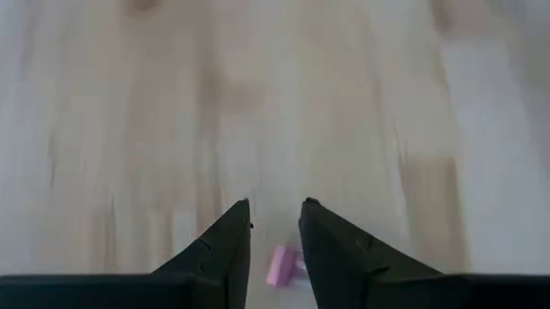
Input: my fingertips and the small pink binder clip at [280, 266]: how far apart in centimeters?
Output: 2.0
